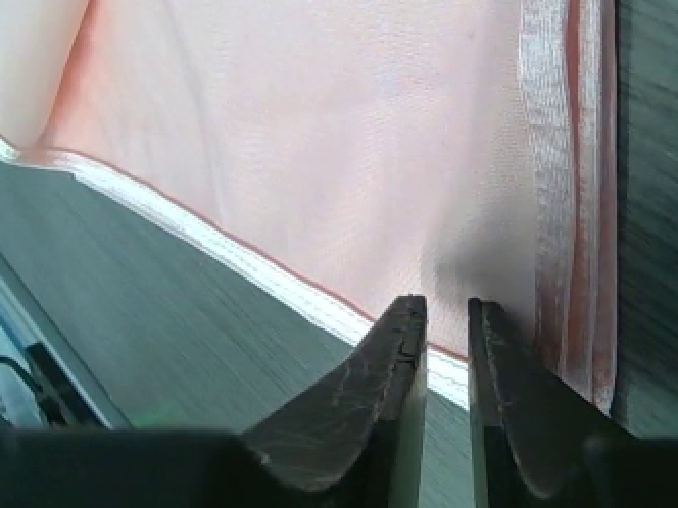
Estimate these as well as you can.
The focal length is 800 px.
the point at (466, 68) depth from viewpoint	12.9 centimetres
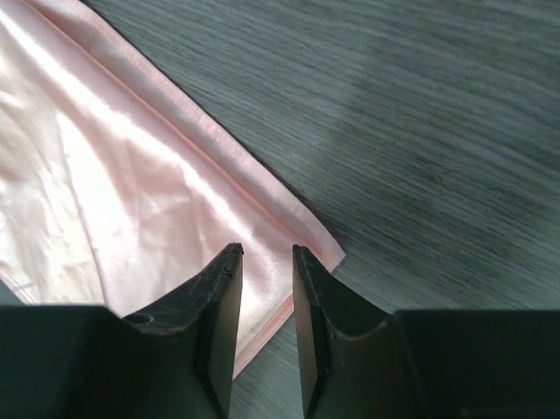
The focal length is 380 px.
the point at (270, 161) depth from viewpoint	16.7 centimetres
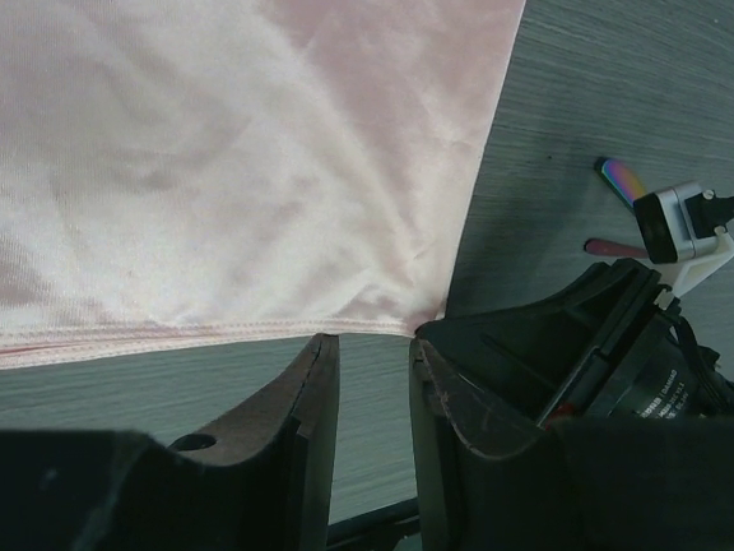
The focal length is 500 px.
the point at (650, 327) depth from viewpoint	23.9 centimetres
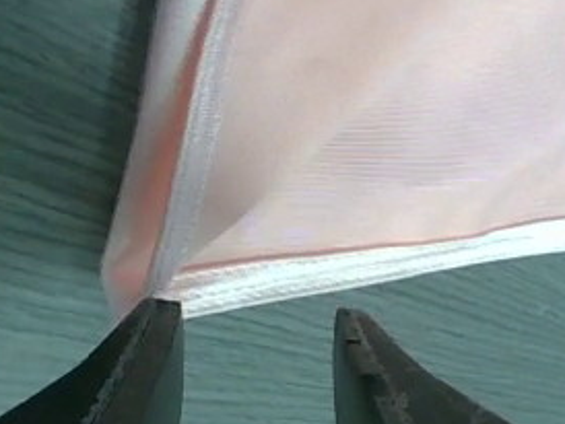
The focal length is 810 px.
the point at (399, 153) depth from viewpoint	19.0 centimetres
